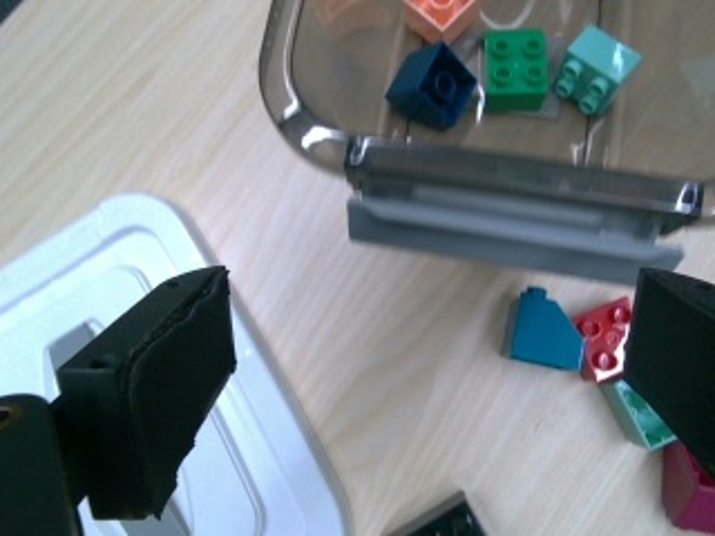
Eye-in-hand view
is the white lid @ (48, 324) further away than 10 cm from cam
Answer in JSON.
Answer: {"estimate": true}
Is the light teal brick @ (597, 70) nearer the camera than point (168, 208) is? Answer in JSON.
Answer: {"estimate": true}
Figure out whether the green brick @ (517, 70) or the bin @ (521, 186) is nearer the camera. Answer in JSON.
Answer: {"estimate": "bin"}
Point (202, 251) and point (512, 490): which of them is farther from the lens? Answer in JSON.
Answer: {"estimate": "point (202, 251)"}
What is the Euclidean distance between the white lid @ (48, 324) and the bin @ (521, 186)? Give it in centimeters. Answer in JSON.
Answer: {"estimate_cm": 26.8}
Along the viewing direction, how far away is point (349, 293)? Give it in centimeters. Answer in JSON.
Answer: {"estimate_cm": 26.4}
